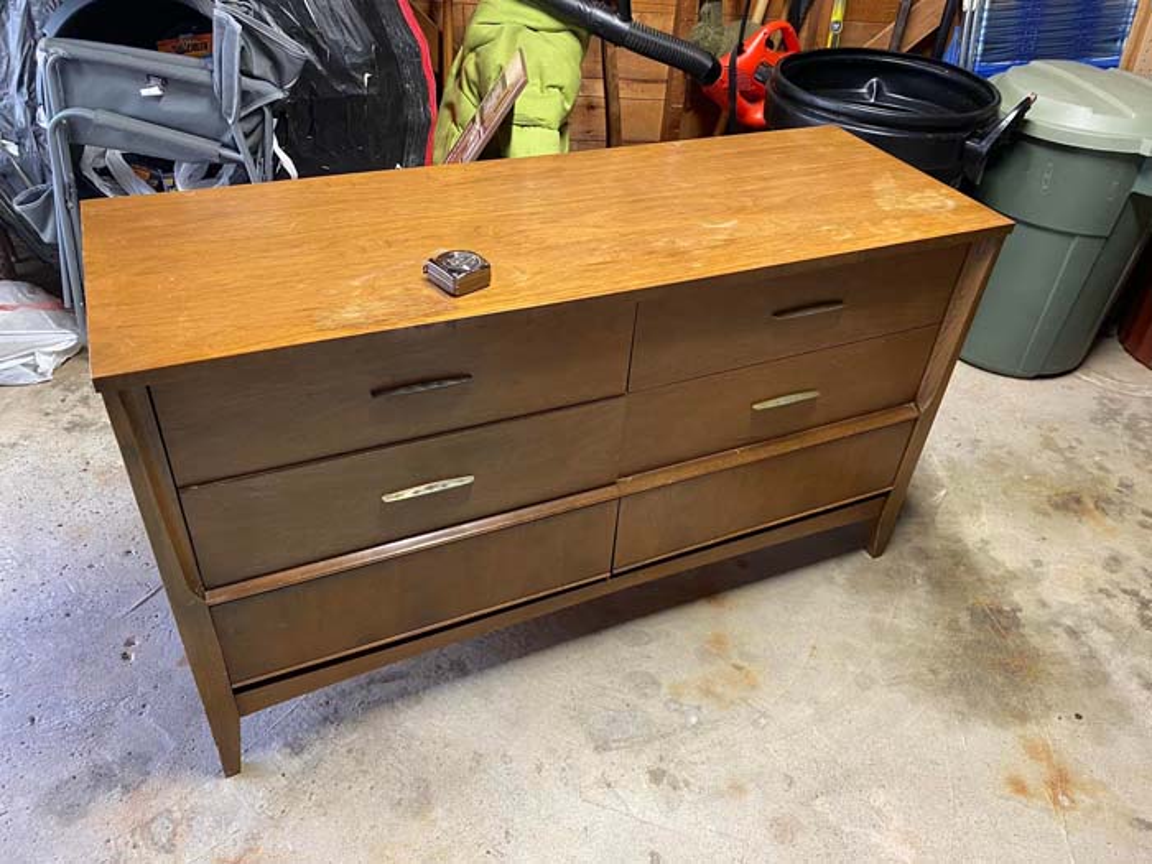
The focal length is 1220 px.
[INFO] the drawer seen at (389, 387) estimated length: 0.59 meters
[INFO] the tapered wooden leg seen at (176, 565) depth from viewpoint: 1.51 meters
[INFO] larger camera distance the black plastic tub or the wooden dresser: The black plastic tub
